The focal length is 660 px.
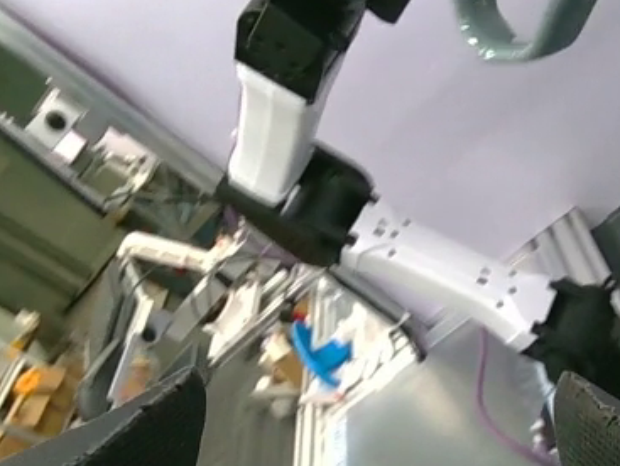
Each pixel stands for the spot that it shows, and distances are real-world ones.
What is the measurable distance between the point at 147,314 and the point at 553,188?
556 mm

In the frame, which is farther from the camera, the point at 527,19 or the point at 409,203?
the point at 409,203

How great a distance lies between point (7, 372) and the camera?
4292 millimetres

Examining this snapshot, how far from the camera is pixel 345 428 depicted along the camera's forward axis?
1.023 metres

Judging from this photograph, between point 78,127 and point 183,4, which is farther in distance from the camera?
point 78,127

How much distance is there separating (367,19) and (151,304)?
437 mm

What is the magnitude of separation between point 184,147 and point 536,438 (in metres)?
0.540

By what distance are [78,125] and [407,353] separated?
54.7 centimetres

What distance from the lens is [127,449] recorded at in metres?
0.104

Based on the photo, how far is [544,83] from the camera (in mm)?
795

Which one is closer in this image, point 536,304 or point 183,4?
point 536,304

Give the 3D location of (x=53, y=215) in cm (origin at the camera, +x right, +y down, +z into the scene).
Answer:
(-177.1, -11.0, 487.4)

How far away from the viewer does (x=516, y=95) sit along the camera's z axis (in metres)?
0.806

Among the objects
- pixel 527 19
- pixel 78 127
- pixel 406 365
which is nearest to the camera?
pixel 527 19

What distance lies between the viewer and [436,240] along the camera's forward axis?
0.611 m

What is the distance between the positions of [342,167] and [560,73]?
1.264ft

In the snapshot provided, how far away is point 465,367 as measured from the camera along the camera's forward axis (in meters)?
0.873

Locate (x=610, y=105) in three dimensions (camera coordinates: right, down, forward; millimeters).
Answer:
(374, -160, 803)

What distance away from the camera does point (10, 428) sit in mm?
4060

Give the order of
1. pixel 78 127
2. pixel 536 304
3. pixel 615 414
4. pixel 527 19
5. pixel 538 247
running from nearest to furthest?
pixel 615 414 < pixel 536 304 < pixel 527 19 < pixel 78 127 < pixel 538 247

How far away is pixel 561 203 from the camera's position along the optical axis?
883 millimetres

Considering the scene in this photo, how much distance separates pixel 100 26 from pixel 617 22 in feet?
1.917

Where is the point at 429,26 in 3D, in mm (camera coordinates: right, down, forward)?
(138, -235, 768)
